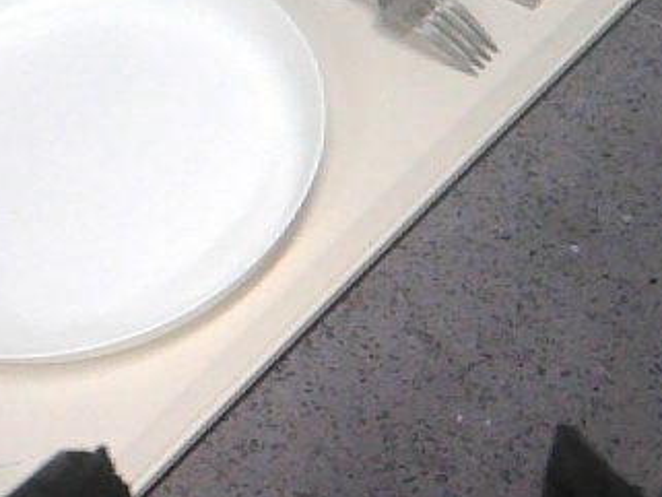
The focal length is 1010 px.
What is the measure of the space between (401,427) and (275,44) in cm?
15.5

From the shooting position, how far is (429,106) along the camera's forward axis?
37.7 centimetres

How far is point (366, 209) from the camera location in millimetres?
351

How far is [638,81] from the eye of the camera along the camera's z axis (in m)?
0.380

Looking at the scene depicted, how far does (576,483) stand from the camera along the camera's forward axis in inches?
4.22

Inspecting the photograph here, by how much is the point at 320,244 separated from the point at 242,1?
0.107m

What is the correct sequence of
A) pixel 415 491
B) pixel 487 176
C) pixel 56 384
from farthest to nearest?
1. pixel 487 176
2. pixel 56 384
3. pixel 415 491

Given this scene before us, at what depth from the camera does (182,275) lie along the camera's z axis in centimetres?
33.6

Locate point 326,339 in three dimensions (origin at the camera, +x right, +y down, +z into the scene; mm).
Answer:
(-1, 29, 326)

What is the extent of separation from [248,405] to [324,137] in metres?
0.108

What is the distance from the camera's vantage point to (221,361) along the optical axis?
1.050 ft

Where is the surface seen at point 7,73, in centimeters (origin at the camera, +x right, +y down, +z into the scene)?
(-12.4, -6.7, 39.3)

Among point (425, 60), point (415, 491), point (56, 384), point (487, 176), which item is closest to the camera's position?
point (415, 491)

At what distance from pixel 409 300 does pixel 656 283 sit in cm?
8.1

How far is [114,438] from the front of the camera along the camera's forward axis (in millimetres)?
307

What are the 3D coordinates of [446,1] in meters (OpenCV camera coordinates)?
(0.045, -0.095, 0.396)

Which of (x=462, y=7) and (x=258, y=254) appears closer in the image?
(x=258, y=254)

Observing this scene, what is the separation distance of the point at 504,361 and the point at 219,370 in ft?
0.295

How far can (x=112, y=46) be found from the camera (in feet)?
1.303

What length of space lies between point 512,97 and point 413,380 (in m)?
0.122

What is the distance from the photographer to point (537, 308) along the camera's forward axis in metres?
0.328

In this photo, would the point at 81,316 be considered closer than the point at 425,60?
Yes

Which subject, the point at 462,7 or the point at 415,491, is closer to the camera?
the point at 415,491
